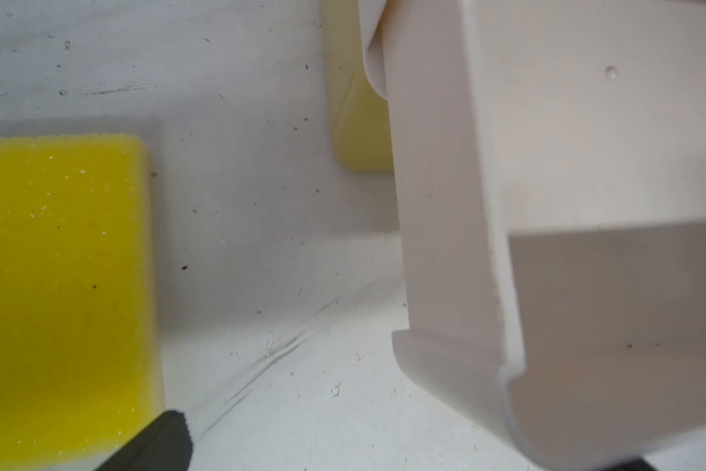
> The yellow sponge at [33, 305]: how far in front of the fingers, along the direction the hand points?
1.9 inches from the fingertips.
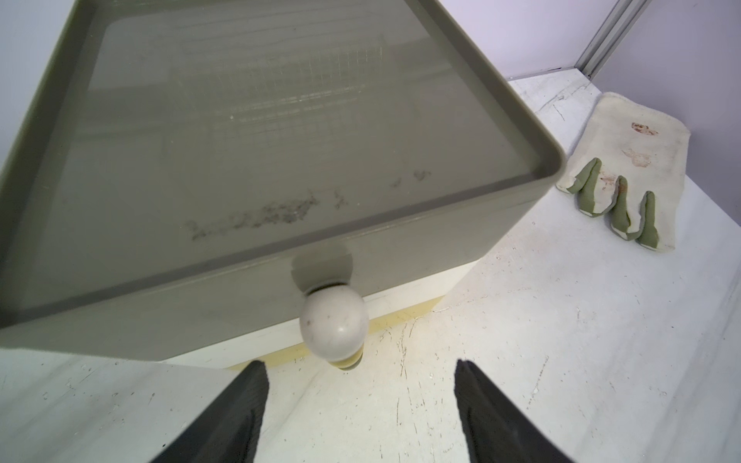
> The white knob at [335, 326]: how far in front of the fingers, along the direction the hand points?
0.5 inches from the fingertips.
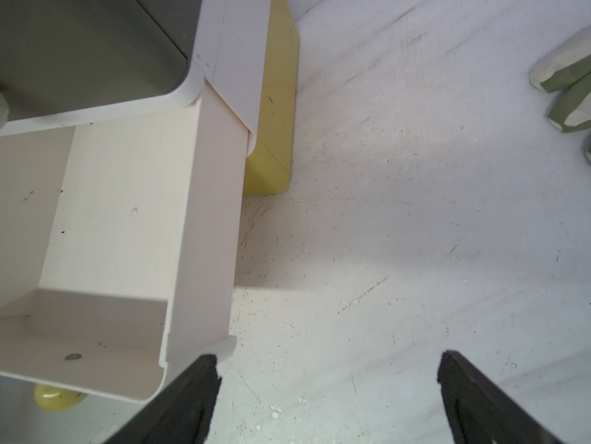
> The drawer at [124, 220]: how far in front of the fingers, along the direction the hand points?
4.8 inches from the fingertips.
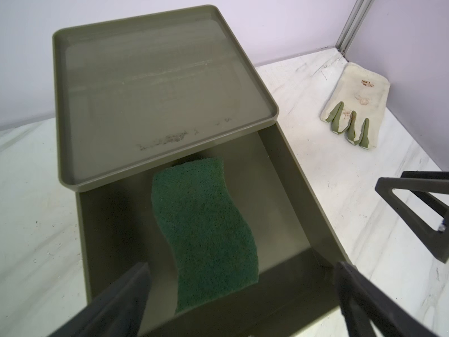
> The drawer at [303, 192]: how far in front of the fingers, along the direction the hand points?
3.8 inches from the fingertips.
